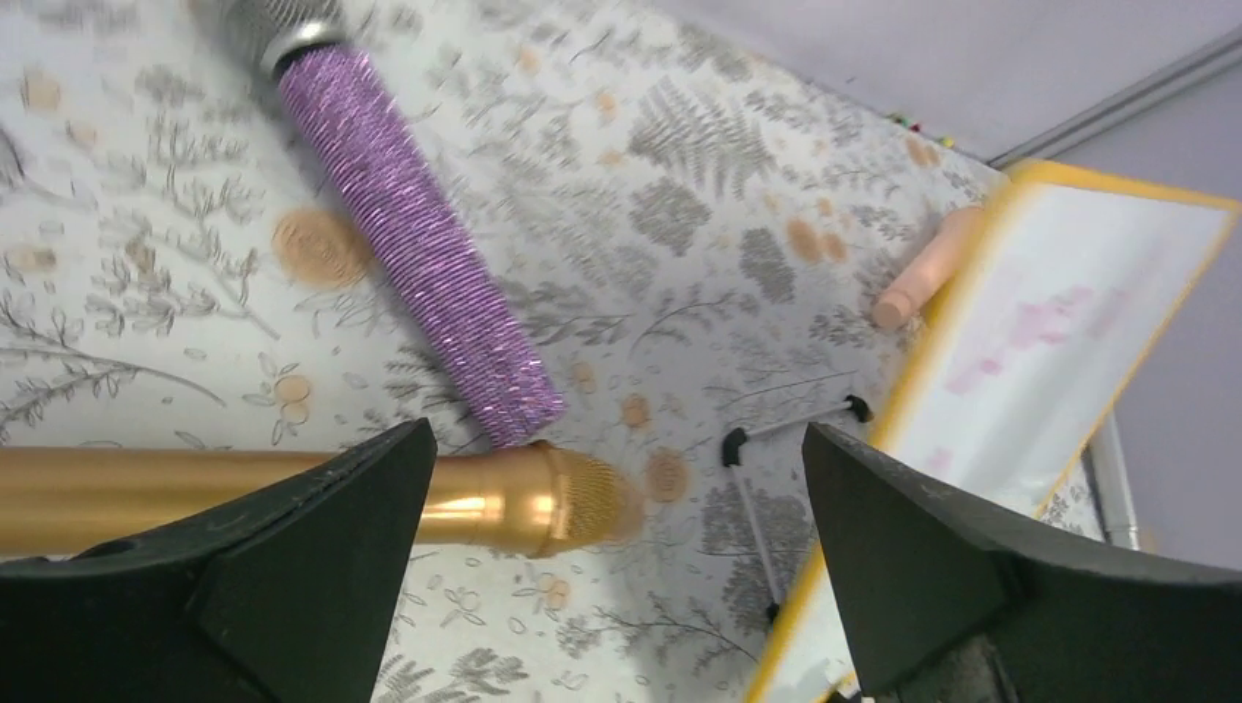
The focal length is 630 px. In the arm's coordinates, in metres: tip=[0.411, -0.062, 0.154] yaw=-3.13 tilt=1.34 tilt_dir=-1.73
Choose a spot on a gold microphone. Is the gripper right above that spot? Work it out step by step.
Gold microphone: at (536, 501)
Where the gripper would land: (409, 521)
Gap right in the picture ≈ 0.036 m
Gap up in the picture ≈ 0.007 m
Picture right, in the arm's axes = (cos(yaw), sin(yaw)) = (cos(-3.13), sin(-3.13)) = (-1.000, -0.012)
Picture up, in the arm's axes = (-sin(yaw), cos(yaw)) = (0.012, -1.000)
Move = gap right × picture right + gap up × picture up = 0.036 × (-1.000, -0.012) + 0.007 × (0.012, -1.000) = (-0.036, -0.007) m
New position = tip + move = (0.411, -0.062) + (-0.036, -0.007) = (0.375, -0.069) m
Distance to move = √((-0.036)² + (-0.007)²) = 0.037 m
Lined up (within 0.02 m)? 0.037 ≥ 0.02, so no
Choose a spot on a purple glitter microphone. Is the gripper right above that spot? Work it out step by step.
Purple glitter microphone: at (286, 32)
Where the gripper would land: (409, 521)
Gap right in the picture ≈ -0.090 m
Gap up in the picture ≈ 0.182 m
Picture right, in the arm's axes = (cos(yaw), sin(yaw)) = (cos(-3.13), sin(-3.13)) = (-1.000, -0.012)
Picture up, in the arm's axes = (-sin(yaw), cos(yaw)) = (0.012, -1.000)
Move = gap right × picture right + gap up × picture up = -0.090 × (-1.000, -0.012) + 0.182 × (0.012, -1.000) = (0.092, -0.181) m
New position = tip + move = (0.411, -0.062) + (0.092, -0.181) = (0.503, -0.243) m
Distance to move = √(0.092² + (-0.181)²) = 0.203 m
Lined up (within 0.02 m)? 0.203 ≥ 0.02, so no
